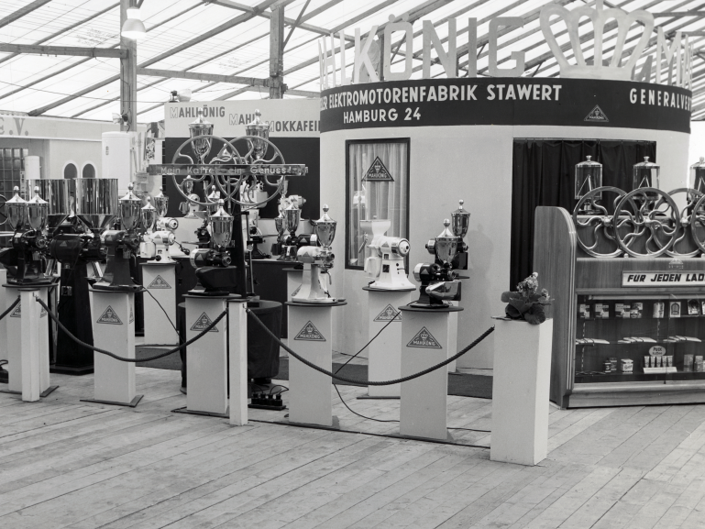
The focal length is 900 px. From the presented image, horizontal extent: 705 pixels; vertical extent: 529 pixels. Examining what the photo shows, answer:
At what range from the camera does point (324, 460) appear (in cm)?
513

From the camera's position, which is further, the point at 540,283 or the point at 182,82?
the point at 182,82

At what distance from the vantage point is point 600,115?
25.8 feet

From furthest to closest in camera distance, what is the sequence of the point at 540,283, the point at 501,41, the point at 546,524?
the point at 501,41 → the point at 540,283 → the point at 546,524

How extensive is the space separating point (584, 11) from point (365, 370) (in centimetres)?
369

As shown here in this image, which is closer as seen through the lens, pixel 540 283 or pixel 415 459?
pixel 415 459

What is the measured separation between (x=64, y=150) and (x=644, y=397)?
56.5ft

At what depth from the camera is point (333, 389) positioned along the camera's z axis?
729cm

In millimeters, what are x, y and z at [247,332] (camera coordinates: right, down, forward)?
(-755, 490, 6485)

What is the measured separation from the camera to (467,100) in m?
7.85

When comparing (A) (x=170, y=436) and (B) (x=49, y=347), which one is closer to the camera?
(A) (x=170, y=436)

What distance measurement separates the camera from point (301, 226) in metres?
10.7

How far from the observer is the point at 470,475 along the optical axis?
487 centimetres

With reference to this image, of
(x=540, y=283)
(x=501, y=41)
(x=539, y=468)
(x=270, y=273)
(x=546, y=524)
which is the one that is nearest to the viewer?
(x=546, y=524)

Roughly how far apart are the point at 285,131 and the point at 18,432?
6.01 m

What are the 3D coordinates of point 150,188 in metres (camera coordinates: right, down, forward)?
(-2.78, -1.05, 12.38)

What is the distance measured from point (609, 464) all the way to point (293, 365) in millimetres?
2047

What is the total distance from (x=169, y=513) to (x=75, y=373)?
12.1ft

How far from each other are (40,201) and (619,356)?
4595 millimetres

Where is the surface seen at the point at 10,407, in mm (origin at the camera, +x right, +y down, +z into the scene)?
(-2441, 1021, 6381)

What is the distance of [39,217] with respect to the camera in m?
6.97

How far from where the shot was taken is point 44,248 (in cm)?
701

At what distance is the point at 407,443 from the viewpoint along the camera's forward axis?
5.54 m
